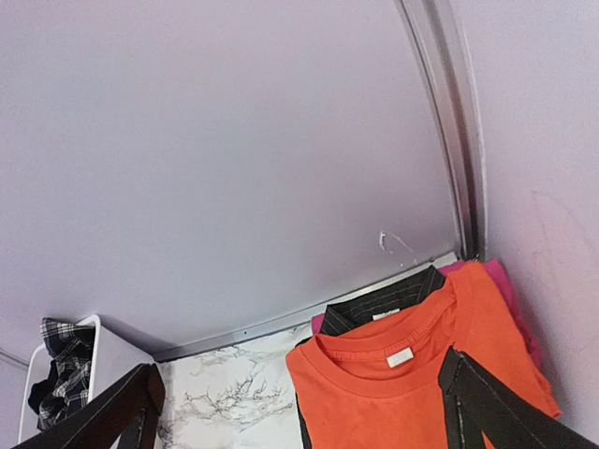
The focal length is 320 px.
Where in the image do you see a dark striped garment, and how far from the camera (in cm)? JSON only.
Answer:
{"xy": [373, 304], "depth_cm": 37.2}

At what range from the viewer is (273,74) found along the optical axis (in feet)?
0.75

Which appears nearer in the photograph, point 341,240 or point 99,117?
point 99,117

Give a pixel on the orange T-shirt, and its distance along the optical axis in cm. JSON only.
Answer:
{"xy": [402, 384], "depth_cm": 27.5}

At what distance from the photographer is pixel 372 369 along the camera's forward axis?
0.30 m

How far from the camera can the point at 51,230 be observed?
324 mm

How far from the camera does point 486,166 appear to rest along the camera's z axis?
267 mm

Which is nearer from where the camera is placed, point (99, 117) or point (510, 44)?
point (510, 44)

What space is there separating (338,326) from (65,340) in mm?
489

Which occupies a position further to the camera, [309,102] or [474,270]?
[474,270]

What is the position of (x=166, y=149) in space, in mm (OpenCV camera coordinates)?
(-111, -65, 266)

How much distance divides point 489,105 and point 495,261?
0.21m

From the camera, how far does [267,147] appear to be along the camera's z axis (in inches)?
10.89

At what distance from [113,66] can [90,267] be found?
11.35 inches

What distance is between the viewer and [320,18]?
19.7cm

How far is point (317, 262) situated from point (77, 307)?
41.7 cm

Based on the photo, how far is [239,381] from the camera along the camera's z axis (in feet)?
1.53

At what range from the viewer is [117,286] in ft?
1.37

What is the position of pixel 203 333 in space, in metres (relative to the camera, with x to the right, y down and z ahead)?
(-0.156, 0.197, 0.535)
